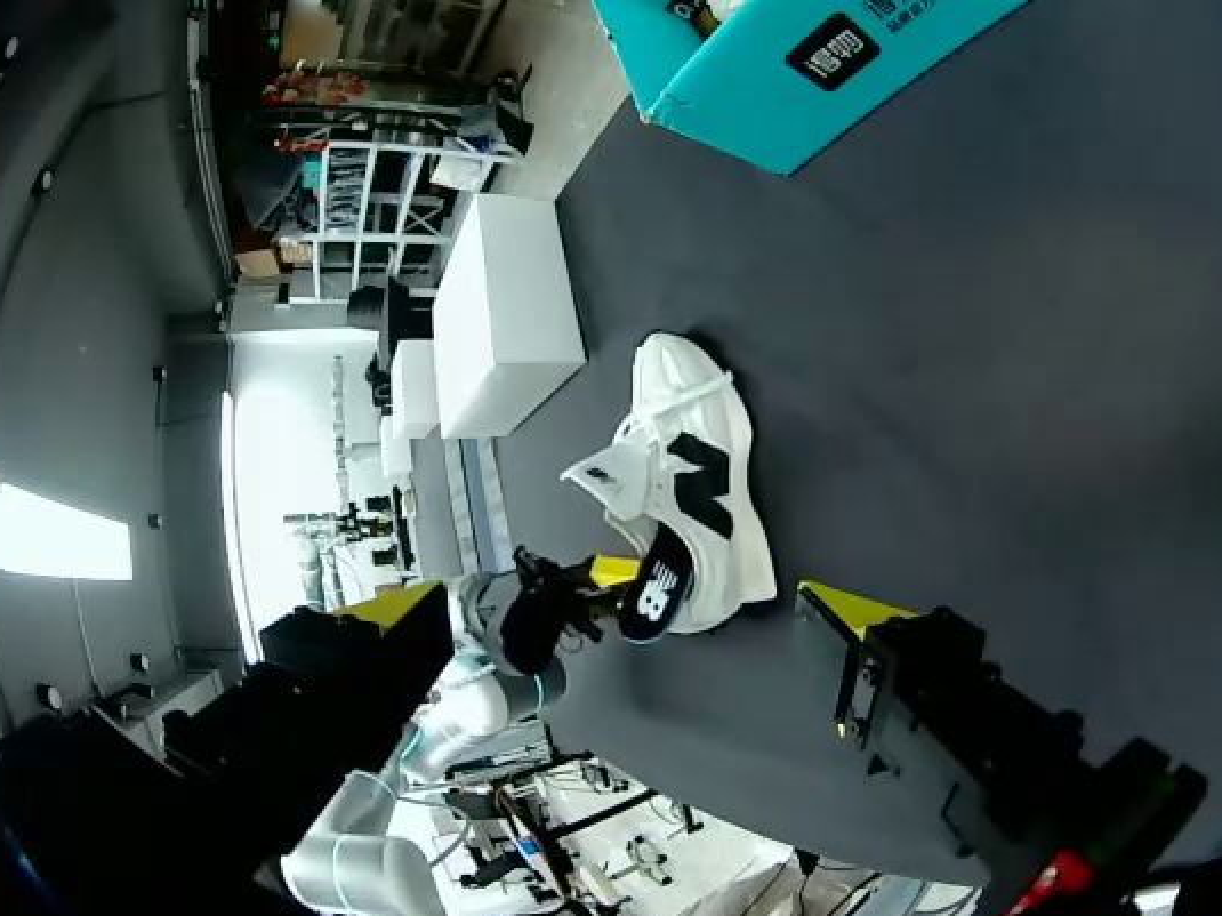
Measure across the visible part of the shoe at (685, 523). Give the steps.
True size ≈ 23.1 cm
Edge pixels: (633, 388), (723, 620)
Size in pixels = √((723 - 633)² + (620 - 388)²) = 249 px
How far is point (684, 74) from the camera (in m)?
0.25
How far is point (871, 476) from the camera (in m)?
0.33
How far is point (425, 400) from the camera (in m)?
1.65
